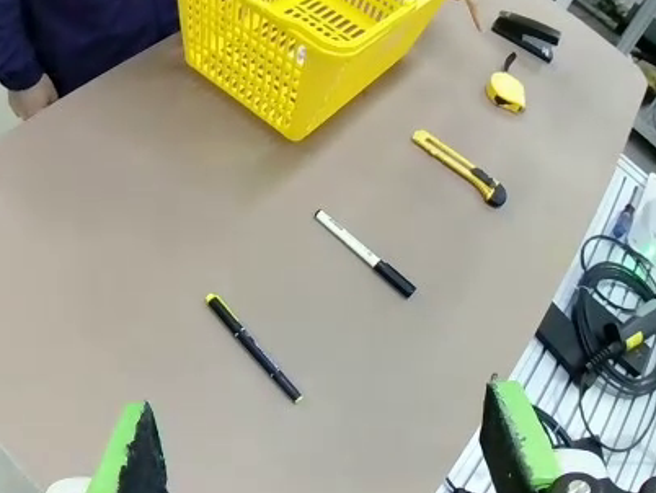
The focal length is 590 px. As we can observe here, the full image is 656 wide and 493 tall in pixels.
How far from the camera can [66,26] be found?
66.0 cm

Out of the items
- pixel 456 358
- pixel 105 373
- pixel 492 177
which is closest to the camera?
pixel 105 373

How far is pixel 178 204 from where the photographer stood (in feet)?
2.009

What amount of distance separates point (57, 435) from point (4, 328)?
115 millimetres

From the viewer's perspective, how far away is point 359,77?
677mm

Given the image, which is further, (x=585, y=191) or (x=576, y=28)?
(x=576, y=28)

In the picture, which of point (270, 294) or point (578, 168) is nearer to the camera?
point (270, 294)

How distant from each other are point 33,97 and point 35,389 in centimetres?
40.3

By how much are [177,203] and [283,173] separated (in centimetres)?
12.9

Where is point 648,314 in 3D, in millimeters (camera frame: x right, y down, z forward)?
(511, 110, 843)

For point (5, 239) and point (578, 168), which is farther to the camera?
point (578, 168)

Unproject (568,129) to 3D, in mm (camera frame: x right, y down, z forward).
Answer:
(379, -179, 863)

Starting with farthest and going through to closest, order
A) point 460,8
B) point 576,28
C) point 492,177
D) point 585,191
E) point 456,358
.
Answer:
point 576,28
point 460,8
point 585,191
point 492,177
point 456,358

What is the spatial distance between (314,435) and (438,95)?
20.08 inches

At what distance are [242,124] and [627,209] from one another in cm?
74.1

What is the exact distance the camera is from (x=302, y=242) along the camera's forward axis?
631 mm

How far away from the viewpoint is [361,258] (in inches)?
25.15

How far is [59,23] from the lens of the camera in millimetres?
655

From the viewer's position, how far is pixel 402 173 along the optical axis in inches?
28.24

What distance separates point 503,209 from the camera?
73.6 centimetres

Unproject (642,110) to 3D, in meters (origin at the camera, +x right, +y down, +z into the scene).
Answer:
(1.435, -0.599, 2.376)

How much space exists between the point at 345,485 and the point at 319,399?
0.086 metres

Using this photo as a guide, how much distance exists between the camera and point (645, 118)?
92.20 inches
